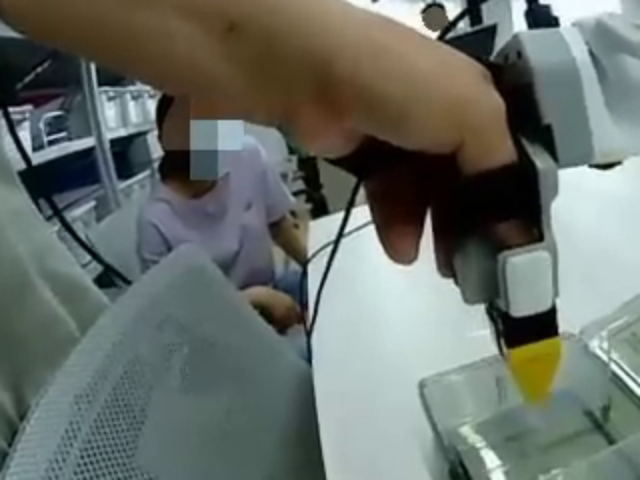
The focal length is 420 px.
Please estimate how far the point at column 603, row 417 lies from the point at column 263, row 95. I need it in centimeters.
Around 27.2 cm
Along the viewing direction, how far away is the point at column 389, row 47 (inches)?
Around 5.7 in
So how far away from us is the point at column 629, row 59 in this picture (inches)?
Around 5.1 in
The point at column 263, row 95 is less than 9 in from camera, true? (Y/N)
Y
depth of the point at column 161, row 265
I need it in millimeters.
Around 329 mm
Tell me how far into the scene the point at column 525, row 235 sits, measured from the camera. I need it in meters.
Around 0.155 m
